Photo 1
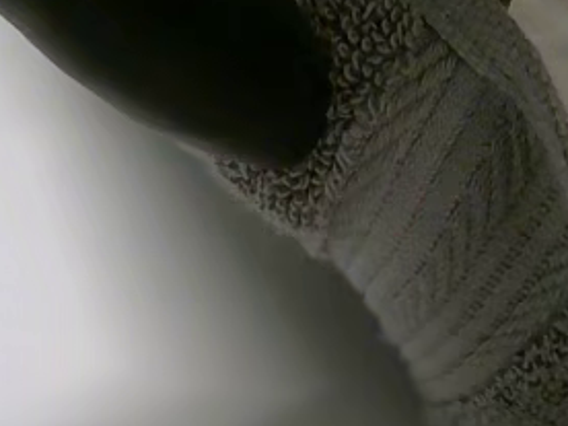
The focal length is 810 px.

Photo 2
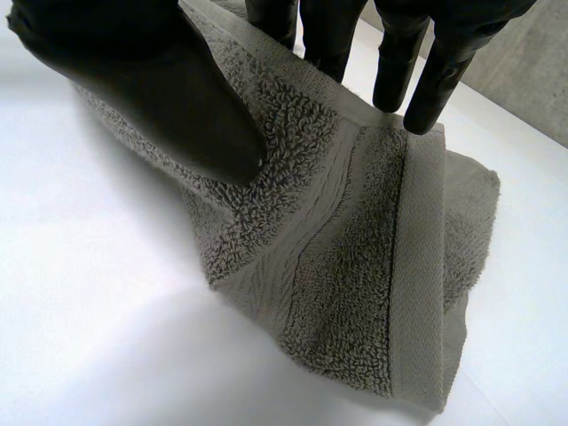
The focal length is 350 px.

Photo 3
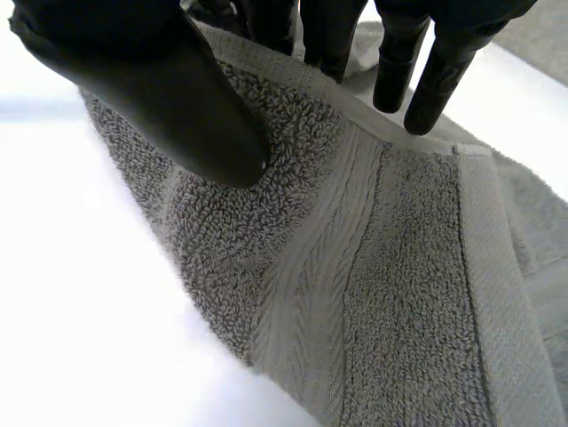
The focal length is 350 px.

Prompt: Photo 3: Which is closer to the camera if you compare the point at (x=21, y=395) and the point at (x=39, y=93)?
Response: The point at (x=21, y=395).

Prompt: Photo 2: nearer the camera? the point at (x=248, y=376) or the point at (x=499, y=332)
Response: The point at (x=248, y=376).

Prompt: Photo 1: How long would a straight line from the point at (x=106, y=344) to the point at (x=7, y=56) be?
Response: Approximately 16.3 cm.

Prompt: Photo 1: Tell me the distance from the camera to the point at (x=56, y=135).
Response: Approximately 38.1 cm.

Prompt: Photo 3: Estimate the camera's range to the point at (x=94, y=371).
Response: Approximately 22.9 cm.

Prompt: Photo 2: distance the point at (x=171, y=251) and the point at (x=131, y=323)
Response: Approximately 6.7 cm.

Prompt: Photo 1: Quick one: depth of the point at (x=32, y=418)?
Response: Approximately 30.3 cm.

